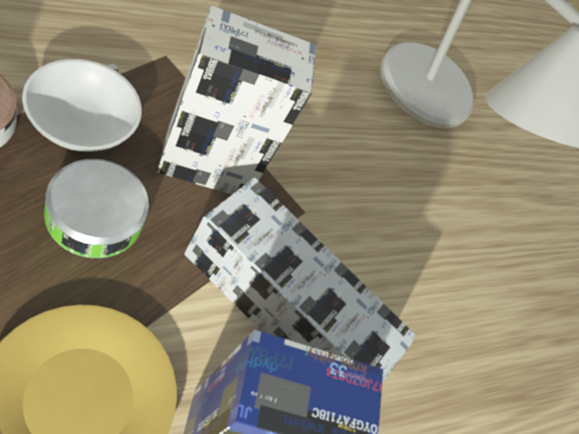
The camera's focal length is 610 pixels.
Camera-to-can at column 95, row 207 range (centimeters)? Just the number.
51.9
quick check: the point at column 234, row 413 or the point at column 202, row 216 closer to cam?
point at column 234, row 413
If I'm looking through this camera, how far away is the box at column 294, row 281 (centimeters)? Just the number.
51.0
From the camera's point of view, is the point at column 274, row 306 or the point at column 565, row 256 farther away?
point at column 565, row 256
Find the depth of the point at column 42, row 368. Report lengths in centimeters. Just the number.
47.1
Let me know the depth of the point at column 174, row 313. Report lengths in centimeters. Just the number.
53.7
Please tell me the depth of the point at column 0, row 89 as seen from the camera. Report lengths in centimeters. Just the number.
54.0
